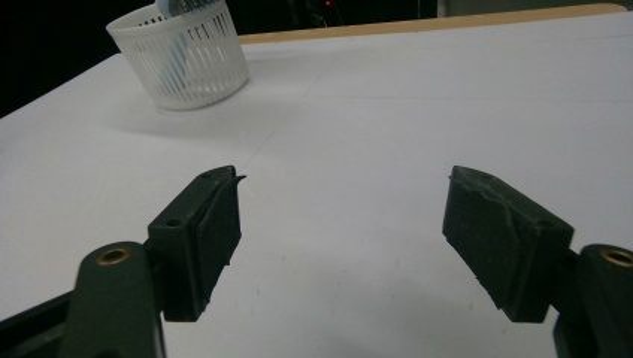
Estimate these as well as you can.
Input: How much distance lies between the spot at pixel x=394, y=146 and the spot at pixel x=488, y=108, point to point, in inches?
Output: 3.2 in.
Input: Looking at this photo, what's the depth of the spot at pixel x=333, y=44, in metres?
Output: 0.416 m.
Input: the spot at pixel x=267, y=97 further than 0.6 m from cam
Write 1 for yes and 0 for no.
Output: 0
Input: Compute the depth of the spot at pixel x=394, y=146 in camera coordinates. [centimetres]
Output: 23.7 cm.
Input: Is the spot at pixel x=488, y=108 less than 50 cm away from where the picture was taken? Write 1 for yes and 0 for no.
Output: 1
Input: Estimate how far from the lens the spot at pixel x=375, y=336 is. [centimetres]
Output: 14.4 cm.
